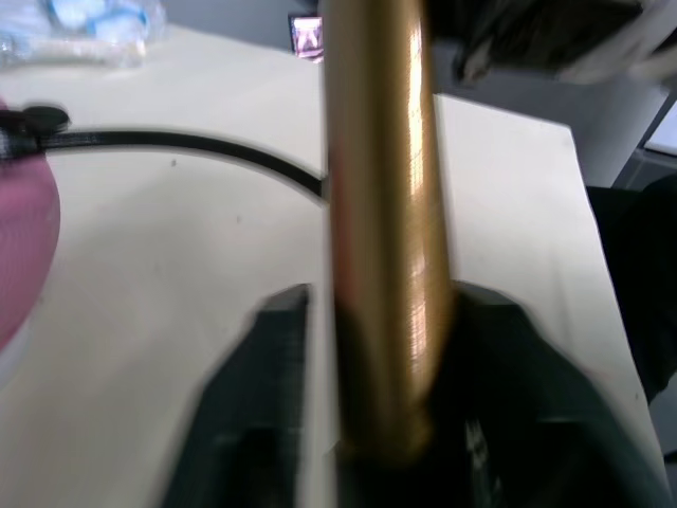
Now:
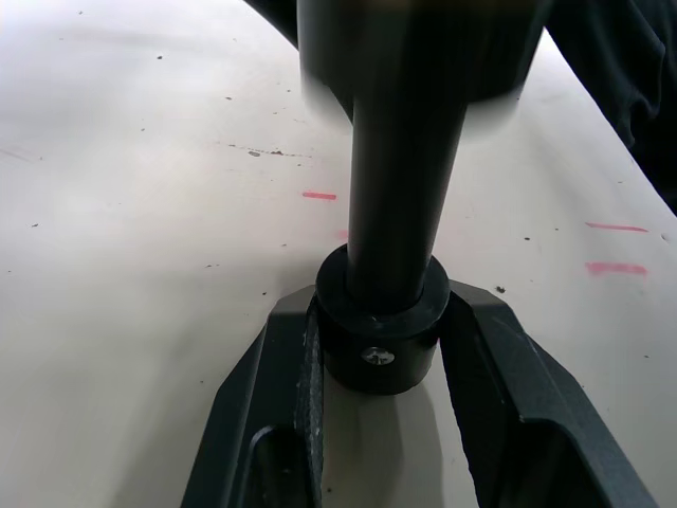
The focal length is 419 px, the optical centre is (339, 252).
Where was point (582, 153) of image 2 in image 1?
[579, 325]
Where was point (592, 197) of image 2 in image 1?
[573, 353]
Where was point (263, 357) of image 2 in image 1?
on the gripper
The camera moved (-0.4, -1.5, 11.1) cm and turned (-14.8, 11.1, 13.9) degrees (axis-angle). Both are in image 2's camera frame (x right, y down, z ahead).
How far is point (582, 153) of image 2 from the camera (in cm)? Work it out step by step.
Match in image 1: (579, 325)
Lens distortion: small
With the camera's turn undone = (579, 325) rotated by (14.8, -11.1, -13.9) degrees = (479, 169)
Shift in x = 479 - 582 = -103 px
Pixels from centre = 479 - 339 = 140 px
Depth = (focal length * move right - pixels from centre * move ahead) / shift = (419 * (-0.4) - 140 * 11.1) / (-103) = (-167.6 - 1554) / (-103) = -1721.6 / (-103) = 16.7 cm
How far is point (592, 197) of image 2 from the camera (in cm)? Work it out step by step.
Match in image 1: (573, 353)
Lens distortion: small
With the camera's turn undone = (573, 353) rotated by (14.8, -11.1, -13.9) degrees = (477, 196)
Shift in x = 477 - 592 = -115 px
Pixels from centre = 477 - 339 = 138 px
Depth = (focal length * move right - pixels from centre * move ahead) / shift = (419 * (-0.4) - 138 * 11.1) / (-115) = (-167.6 - 1531.8) / (-115) = -1699.4 / (-115) = 14.8 cm
